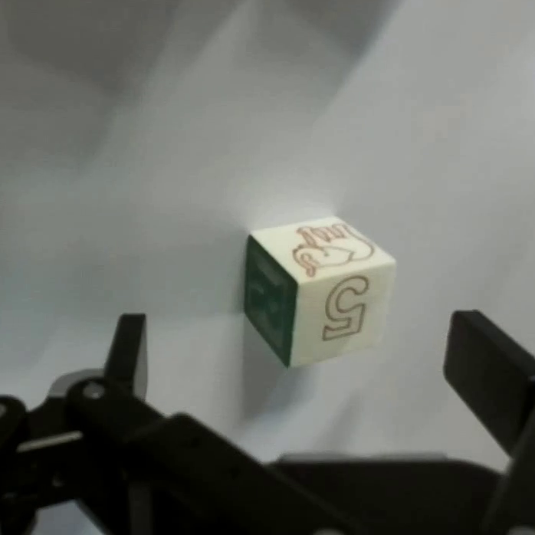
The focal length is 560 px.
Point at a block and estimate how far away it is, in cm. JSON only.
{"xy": [317, 269], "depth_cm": 14.8}
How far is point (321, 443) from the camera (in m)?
0.228
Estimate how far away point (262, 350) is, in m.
0.192
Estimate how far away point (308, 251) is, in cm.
15.6
